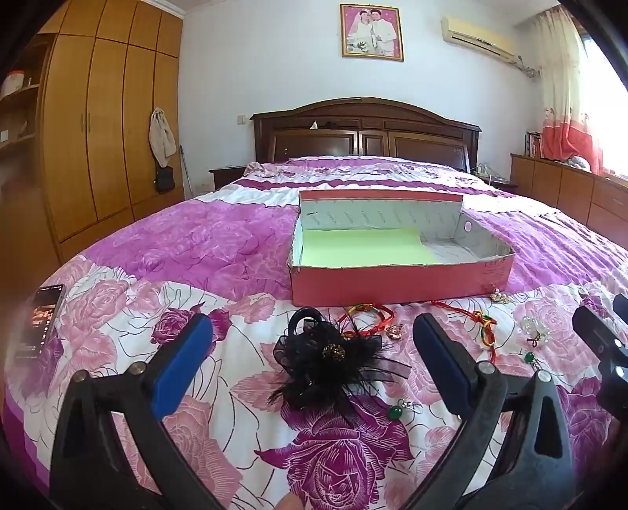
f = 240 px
<question>Please report the distance between the lens and pixel (219,70). Answer in a sentence.</question>
<answer>The camera is 1.72 m from pixel (219,70).</answer>
<question>how far between pixel (340,211) and pixel (340,126)
Answer in a sentence.</question>
<answer>It comes to 1.77 m.</answer>
<question>Find the distance between pixel (219,70) and pixel (286,321). Answer in a sentence.</question>
<answer>The distance is about 2.48 m.</answer>
<question>If I'm looking through this camera, how far away is pixel (451,166)? Answer in a sentence.</question>
<answer>That's 1.70 m.</answer>
